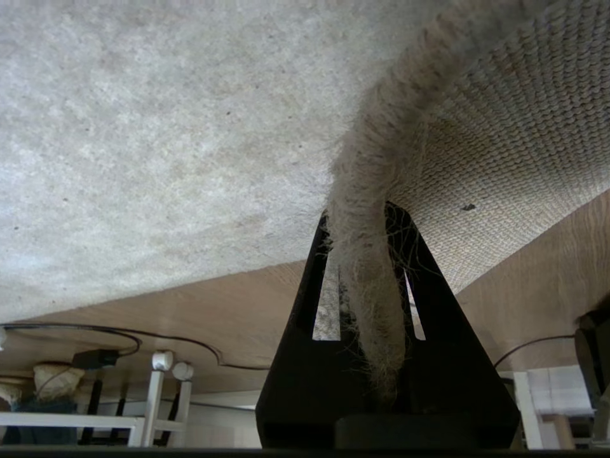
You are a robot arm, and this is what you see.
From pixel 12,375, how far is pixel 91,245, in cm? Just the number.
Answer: 119.1
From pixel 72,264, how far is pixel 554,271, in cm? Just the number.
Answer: 64.4
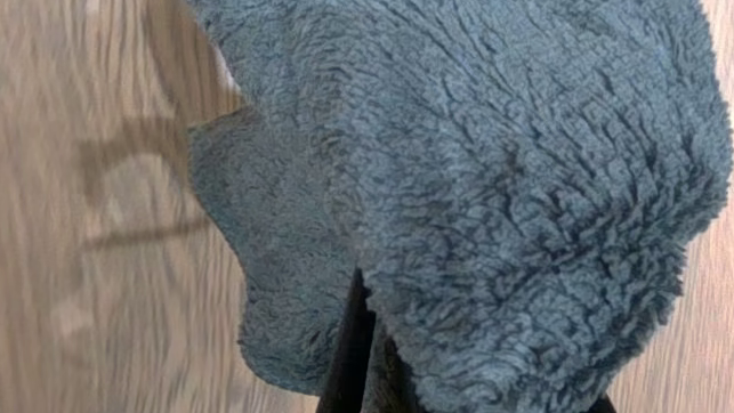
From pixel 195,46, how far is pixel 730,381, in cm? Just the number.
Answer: 40.4
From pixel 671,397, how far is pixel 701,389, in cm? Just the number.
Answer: 2.3
